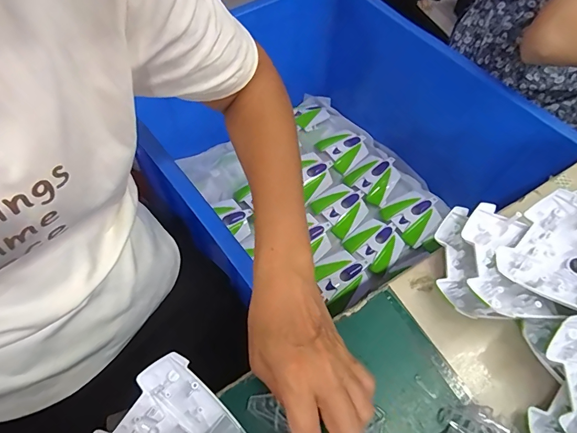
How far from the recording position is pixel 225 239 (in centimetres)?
42.3

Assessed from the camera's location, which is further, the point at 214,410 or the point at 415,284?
the point at 415,284

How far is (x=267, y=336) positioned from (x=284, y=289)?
0.04m

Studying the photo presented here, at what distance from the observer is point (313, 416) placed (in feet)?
0.86

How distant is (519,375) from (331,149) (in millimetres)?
567

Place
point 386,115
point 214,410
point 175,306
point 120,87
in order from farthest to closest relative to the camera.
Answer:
point 386,115 → point 175,306 → point 214,410 → point 120,87

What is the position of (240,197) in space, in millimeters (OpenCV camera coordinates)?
(-92, -36, 739)

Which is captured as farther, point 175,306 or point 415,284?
point 175,306

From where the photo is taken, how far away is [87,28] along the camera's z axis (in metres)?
0.22

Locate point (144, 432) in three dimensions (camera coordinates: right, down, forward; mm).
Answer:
(-108, 163, 289)

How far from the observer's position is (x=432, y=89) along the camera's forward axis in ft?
2.21

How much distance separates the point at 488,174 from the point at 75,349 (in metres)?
0.64

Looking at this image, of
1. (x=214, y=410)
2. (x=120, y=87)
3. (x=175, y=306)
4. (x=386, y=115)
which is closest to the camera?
(x=120, y=87)

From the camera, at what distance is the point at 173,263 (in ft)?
1.51

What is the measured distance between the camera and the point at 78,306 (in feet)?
1.17

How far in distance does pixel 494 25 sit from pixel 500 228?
46.1cm

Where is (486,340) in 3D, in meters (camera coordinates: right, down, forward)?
(0.174, 0.109, 0.345)

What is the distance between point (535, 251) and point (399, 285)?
0.12 m

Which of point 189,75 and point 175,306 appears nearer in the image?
point 189,75

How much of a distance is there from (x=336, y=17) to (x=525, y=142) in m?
0.42

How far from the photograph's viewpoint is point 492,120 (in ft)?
1.98

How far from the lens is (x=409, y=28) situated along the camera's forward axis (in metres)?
0.65

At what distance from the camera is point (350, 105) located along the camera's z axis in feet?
2.81
